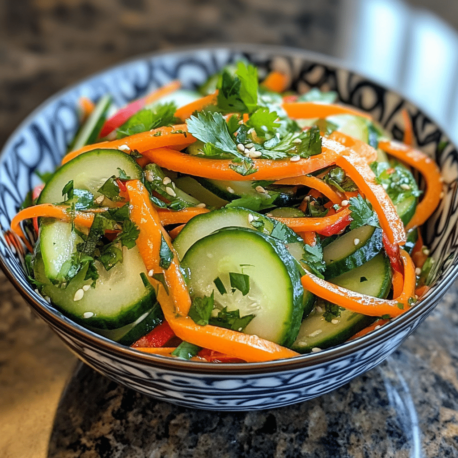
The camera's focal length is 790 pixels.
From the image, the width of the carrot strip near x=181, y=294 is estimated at 11 mm.
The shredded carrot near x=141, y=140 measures 8 mm across.
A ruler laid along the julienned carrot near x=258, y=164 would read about 72 mm.
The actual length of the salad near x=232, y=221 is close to 161 mm.
